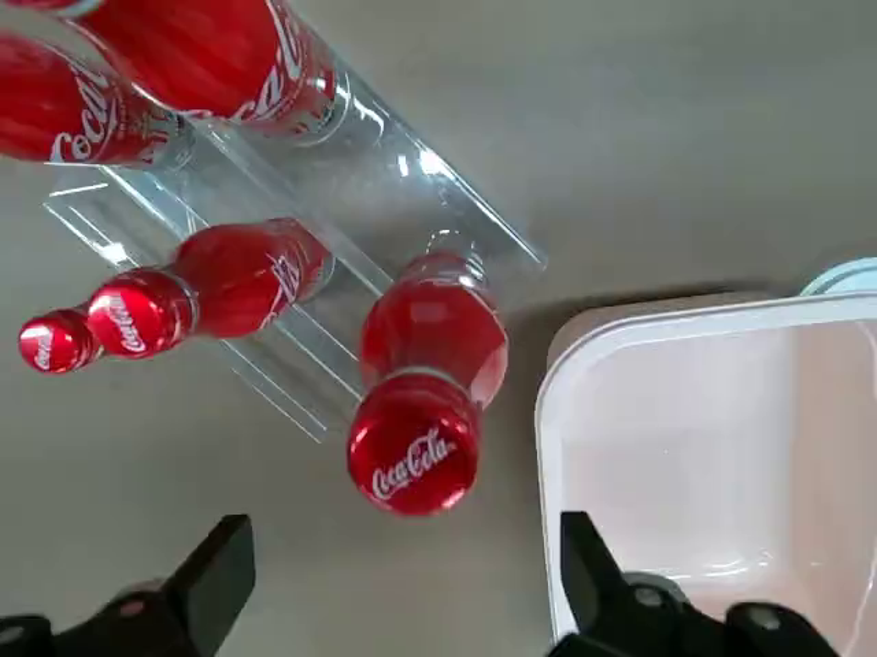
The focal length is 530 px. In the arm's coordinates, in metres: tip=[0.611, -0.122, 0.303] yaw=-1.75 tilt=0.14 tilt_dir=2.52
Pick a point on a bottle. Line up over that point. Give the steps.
Bottle: pixel (415, 389)
Where the gripper would land: (452, 310)
Gap right in the picture ≈ 0.005 m, after correcting for the viewing angle (in raw pixels, the point is left of the landing spot)
Gap up in the picture ≈ 0.051 m, after correcting for the viewing angle (in raw pixels, the point is below the landing spot)
Picture right, in the arm's axes = (cos(yaw), sin(yaw)) = (cos(-1.75), sin(-1.75)) = (-0.178, -0.984)
Picture up, in the arm's axes = (-sin(yaw), cos(yaw)) = (0.984, -0.178)
Move = gap right · picture right + gap up · picture up = 0.005 · (-0.178, -0.984) + 0.051 · (0.984, -0.178) = (0.049, -0.014) m
Goal = tip + move = (0.611, -0.122) + (0.049, -0.014) = (0.660, -0.136) m
Length of the move = √(0.049² + (-0.014)²) = 0.051 m
Already lined up (within 0.02 m)? 0.051 ≥ 0.02, so no
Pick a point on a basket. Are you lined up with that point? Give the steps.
Basket: pixel (713, 453)
Where the gripper would land: (452, 310)
Gap right in the picture ≈ 0.224 m
Gap up in the picture ≈ -0.125 m
Picture right, in the arm's axes = (cos(yaw), sin(yaw)) = (cos(-1.75), sin(-1.75)) = (-0.178, -0.984)
Picture up, in the arm's axes = (-sin(yaw), cos(yaw)) = (0.984, -0.178)
Move = gap right · picture right + gap up · picture up = 0.224 · (-0.178, -0.984) + (-0.125) · (0.984, -0.178) = (-0.163, -0.198) m
Goal = tip + move = (0.611, -0.122) + (-0.163, -0.198) = (0.448, -0.320) m
Length of the move = √((-0.163)² + (-0.198)²) = 0.256 m
Lined up (within 0.02 m)? 0.256 ≥ 0.02, so no
